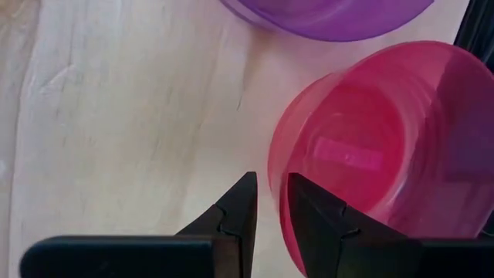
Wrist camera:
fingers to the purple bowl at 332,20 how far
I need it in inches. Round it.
I estimate 3 inches.
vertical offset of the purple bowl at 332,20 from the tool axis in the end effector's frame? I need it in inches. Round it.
You'd move 3 inches up.
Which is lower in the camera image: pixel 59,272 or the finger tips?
Pixel 59,272 is lower in the camera image.
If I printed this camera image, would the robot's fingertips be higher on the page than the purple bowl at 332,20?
No.
